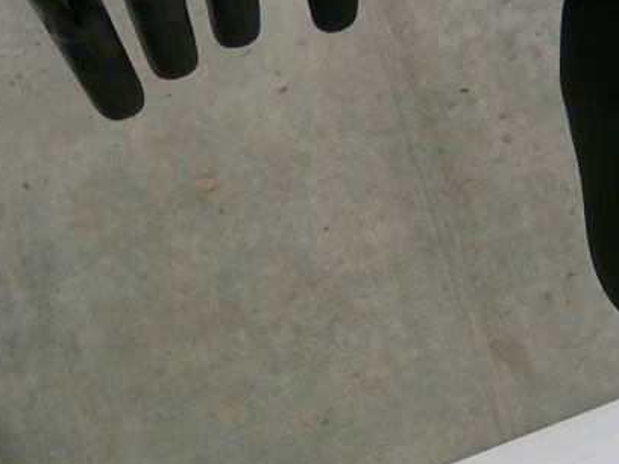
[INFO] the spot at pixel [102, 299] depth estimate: 27.2 inches
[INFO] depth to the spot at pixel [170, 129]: 27.4 inches
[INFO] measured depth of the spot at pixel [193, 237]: 27.4 inches
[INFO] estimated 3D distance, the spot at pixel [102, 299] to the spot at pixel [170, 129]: 8.2 inches
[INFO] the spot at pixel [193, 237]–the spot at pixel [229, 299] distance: 3.3 inches
